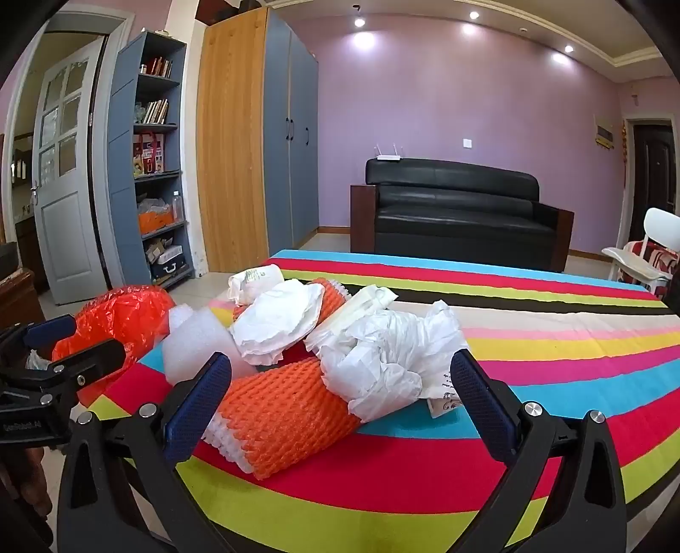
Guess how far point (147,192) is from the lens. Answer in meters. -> 1.26 metres
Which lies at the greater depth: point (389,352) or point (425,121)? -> Point (425,121)
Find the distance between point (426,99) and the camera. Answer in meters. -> 1.98 metres
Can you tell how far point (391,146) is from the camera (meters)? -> 2.23 metres
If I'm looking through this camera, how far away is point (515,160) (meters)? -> 1.99 metres
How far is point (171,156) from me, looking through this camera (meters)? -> 1.29 metres
